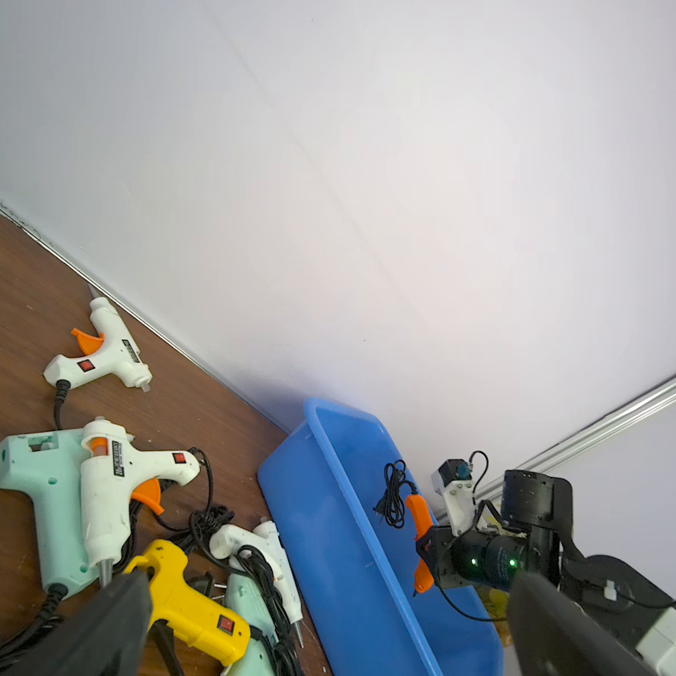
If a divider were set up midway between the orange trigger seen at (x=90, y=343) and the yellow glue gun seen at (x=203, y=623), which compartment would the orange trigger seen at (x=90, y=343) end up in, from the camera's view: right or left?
Left.
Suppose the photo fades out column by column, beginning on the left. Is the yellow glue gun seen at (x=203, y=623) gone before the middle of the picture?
Yes.
